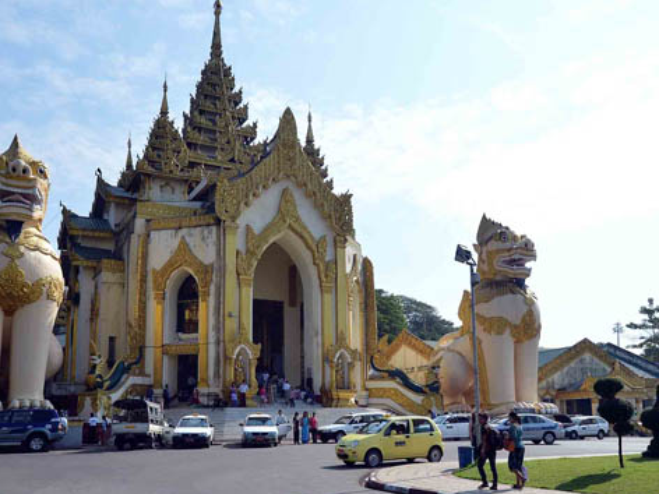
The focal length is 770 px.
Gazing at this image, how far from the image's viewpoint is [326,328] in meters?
34.3

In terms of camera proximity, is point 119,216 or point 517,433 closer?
point 517,433

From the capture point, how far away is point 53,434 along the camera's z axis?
845 inches

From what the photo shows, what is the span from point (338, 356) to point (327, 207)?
23.1ft

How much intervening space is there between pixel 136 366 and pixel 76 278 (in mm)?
7447

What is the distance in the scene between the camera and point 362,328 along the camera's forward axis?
37.8 metres

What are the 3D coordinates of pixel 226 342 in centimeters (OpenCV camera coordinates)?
(-418, 390, 3122)

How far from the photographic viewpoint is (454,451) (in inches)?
824

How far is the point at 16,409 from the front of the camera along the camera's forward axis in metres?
21.2

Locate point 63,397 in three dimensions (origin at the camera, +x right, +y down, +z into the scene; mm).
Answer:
(-11491, 6483, 32916)

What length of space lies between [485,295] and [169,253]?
530 inches

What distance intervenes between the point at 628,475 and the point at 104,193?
3216 cm

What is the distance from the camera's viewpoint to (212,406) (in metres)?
29.9

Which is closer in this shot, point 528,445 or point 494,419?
point 528,445

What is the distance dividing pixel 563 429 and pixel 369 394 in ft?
32.3

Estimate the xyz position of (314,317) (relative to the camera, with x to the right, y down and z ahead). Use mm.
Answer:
(-663, 3176, 34608)

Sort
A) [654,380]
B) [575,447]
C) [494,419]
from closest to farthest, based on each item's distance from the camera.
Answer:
1. [575,447]
2. [494,419]
3. [654,380]

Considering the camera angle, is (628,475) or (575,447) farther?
(575,447)

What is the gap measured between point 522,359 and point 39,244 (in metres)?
18.7

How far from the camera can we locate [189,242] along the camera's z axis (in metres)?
33.1

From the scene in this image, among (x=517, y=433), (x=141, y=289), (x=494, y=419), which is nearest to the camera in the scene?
(x=517, y=433)

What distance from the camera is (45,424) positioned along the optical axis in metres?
21.3

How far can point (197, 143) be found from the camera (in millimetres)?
43968
